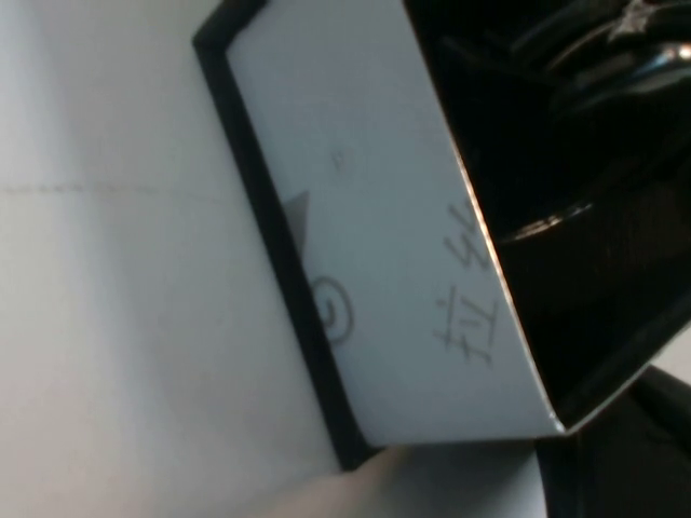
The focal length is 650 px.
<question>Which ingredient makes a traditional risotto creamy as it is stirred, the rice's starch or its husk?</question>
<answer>The starch released by the rice makes risotto creamy.</answer>
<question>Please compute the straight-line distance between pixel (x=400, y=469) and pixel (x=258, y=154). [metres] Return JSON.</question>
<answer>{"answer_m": 0.050}</answer>
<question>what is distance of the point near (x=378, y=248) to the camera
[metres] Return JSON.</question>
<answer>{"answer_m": 0.078}</answer>
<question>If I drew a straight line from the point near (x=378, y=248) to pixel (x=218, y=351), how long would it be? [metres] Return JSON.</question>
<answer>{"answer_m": 0.024}</answer>
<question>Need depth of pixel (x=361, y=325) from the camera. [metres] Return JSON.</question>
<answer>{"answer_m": 0.084}</answer>
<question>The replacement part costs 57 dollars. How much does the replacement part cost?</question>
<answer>The replacement part costs 57 dollars.</answer>
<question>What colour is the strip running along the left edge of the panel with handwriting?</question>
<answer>The strip is black.</answer>
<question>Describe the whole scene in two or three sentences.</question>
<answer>A close, slightly blurry view shows a pale panel with handwritten marks on it, edged on one side by a dark strip. To its right is a dark cavity with shiny black curved shapes inside, and a plain pale surface fills the left of the picture.</answer>
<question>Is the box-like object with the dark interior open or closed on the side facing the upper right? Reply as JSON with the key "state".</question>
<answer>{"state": "open"}</answer>
